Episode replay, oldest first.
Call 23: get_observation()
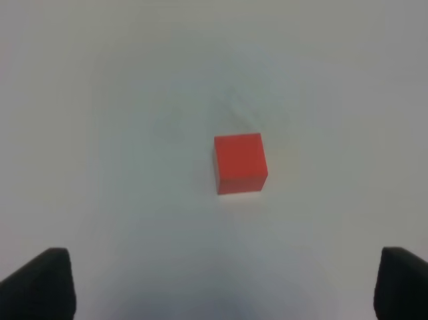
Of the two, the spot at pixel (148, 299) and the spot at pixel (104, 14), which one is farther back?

The spot at pixel (104, 14) is deeper.

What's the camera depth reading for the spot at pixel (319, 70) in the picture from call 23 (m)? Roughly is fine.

I'd say 0.43 m.

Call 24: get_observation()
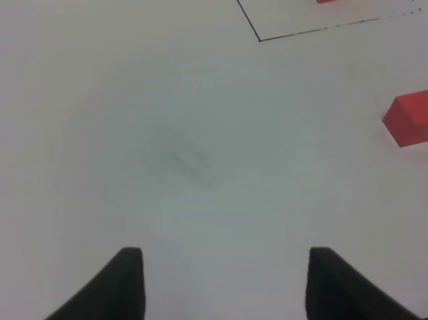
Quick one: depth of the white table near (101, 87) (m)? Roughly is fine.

The camera is 0.48 m from the white table near (101, 87).

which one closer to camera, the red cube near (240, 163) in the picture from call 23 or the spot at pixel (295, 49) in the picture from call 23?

Closer: the red cube near (240, 163) in the picture from call 23

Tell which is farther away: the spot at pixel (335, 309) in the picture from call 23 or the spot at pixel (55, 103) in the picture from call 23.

the spot at pixel (55, 103) in the picture from call 23

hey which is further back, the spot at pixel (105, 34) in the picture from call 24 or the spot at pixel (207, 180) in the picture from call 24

My answer is the spot at pixel (105, 34) in the picture from call 24.

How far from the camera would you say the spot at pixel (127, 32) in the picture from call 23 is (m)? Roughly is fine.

The depth is 0.44 m.

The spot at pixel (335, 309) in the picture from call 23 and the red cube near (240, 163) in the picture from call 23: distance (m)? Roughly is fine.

They're about 0.14 m apart.

